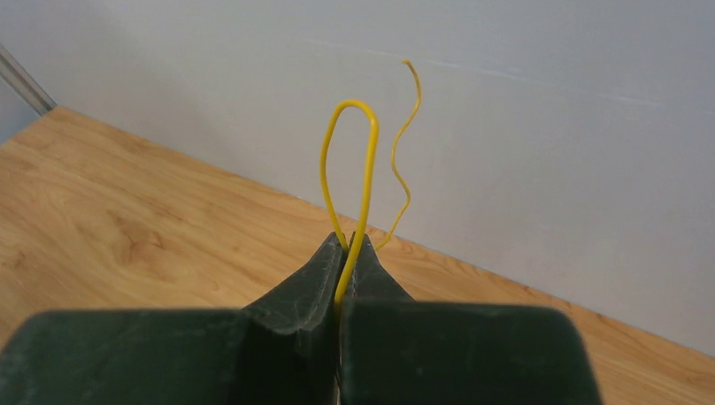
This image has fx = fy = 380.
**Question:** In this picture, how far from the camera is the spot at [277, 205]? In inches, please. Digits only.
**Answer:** 19.7

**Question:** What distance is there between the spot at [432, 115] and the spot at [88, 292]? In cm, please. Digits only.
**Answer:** 45.1

